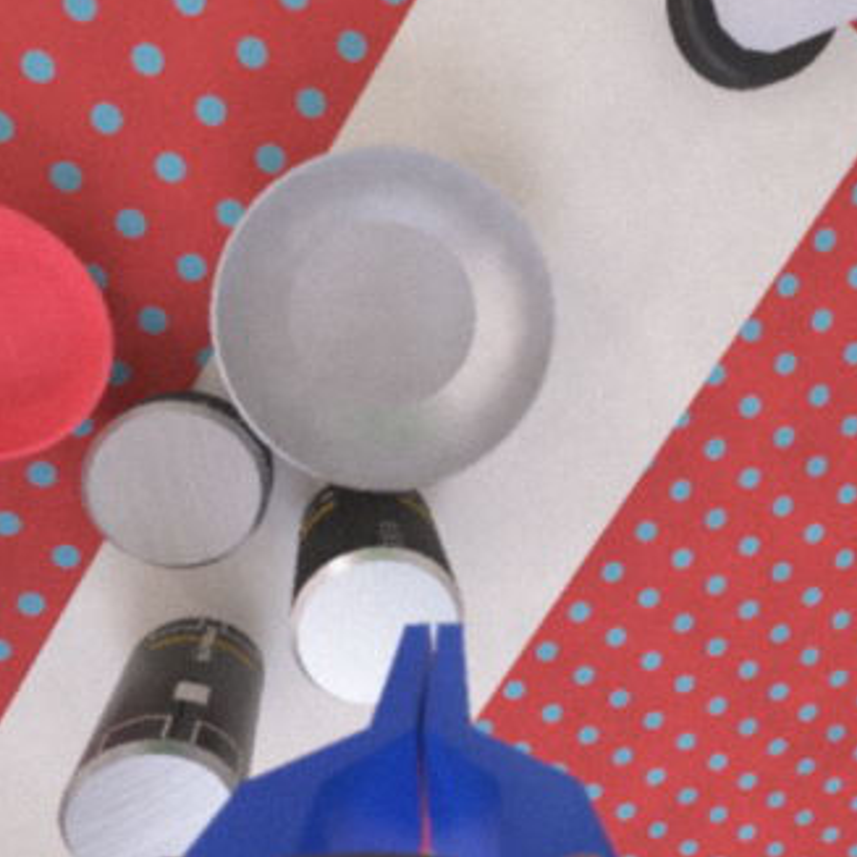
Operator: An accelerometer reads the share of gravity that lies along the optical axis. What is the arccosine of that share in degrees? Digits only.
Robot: 16
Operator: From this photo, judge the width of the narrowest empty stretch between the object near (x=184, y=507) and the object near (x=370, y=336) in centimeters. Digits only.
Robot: 1.1
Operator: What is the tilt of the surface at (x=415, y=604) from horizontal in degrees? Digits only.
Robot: 0
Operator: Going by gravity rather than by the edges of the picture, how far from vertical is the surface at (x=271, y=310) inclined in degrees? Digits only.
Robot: 48
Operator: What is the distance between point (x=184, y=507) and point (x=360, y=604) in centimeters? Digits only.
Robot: 11.1
